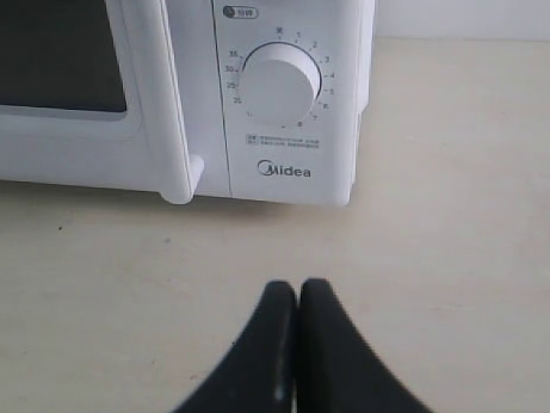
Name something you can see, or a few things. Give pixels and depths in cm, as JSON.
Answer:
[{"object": "microwave", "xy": [343, 47], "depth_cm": 31.3}]

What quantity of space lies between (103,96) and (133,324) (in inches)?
5.53

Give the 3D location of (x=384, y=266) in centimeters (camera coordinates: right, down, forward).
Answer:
(6.9, 3.8, 36.9)

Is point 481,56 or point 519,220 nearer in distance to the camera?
point 519,220

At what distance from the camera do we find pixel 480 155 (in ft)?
1.49

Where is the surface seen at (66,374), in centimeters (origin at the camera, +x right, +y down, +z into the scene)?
(-10.8, 8.7, 32.2)

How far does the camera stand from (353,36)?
311mm

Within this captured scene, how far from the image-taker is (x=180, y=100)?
14.05 inches

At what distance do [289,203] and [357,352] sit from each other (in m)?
0.30

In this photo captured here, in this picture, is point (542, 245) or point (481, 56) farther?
point (481, 56)

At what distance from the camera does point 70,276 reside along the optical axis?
1.236 ft

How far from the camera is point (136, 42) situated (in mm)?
304

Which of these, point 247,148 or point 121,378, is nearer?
point 121,378

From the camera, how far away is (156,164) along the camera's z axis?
0.36 m

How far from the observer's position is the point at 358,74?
335 mm

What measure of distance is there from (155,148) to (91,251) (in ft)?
0.30

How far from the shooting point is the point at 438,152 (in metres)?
0.46

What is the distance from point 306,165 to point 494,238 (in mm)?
134
